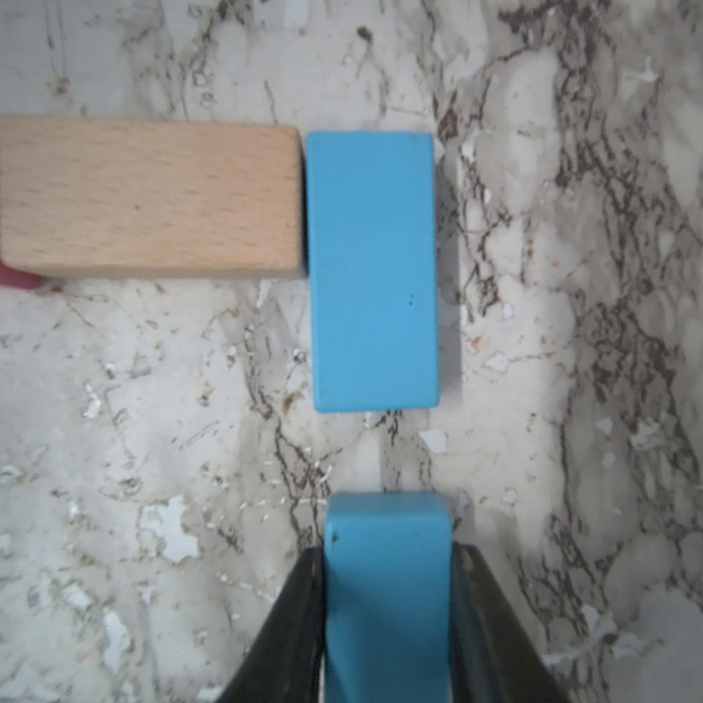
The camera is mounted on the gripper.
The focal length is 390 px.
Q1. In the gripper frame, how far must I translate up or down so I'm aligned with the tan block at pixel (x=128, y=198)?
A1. up 3.0 inches

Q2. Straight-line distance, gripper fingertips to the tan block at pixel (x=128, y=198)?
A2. 3.8 inches

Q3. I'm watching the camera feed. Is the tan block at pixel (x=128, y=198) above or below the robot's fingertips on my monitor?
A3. above

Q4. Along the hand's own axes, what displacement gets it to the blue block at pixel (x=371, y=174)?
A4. left 0.1 inches; up 3.2 inches; forward 1.2 inches

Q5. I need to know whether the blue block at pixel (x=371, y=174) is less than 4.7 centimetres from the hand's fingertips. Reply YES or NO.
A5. NO

